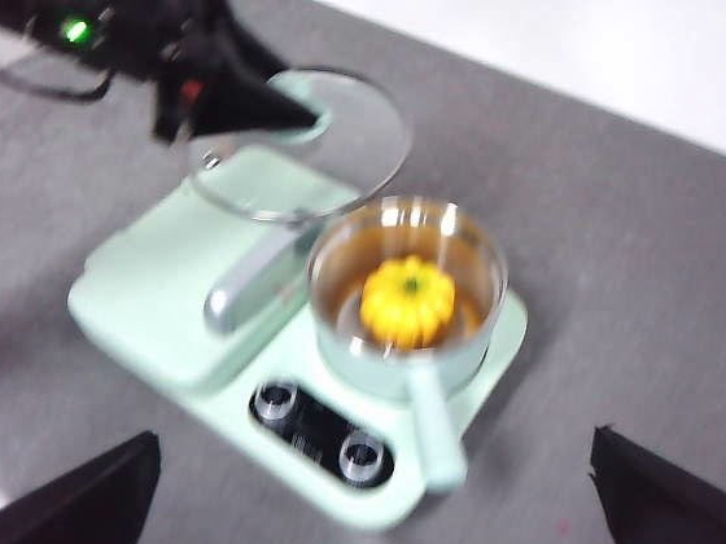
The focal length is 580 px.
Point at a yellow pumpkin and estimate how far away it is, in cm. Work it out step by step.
Position in the image: (409, 294)
Edge pixels: (370, 273), (440, 329)
Size in the image = √((440 − 370)² + (329 − 273)²) = 90 px
Physical size ≈ 7.7 cm
Distance from the camera = focal length × physical size / size in the image = 580 × 7.7 / 90 = 49.6 cm
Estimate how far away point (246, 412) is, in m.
0.483
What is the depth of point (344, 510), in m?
0.442
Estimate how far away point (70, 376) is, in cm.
56.6
